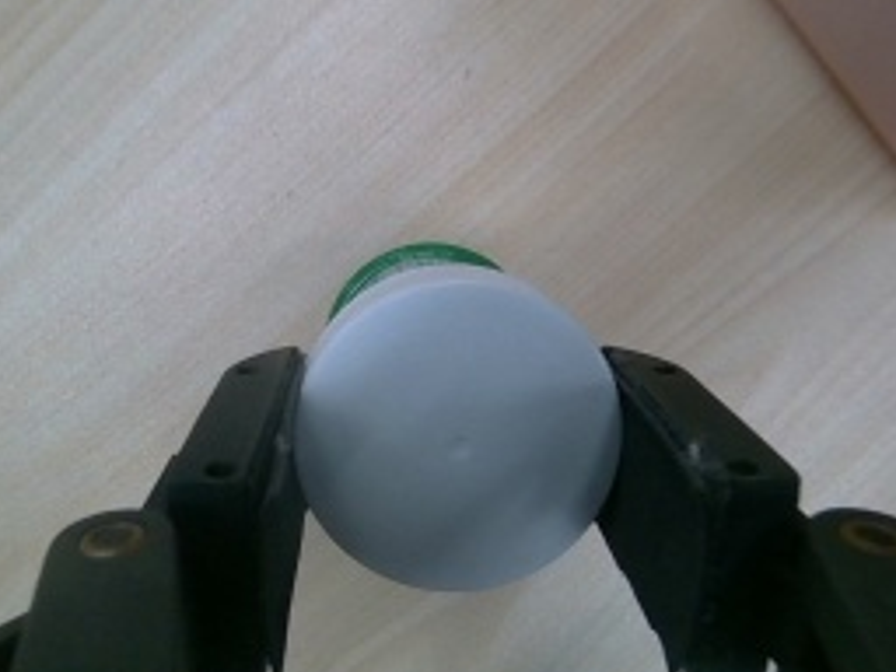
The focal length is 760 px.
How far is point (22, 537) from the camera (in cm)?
16.7
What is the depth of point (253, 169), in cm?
15.8
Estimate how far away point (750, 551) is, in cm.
7.2
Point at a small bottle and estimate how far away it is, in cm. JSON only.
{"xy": [456, 414], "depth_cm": 8.9}
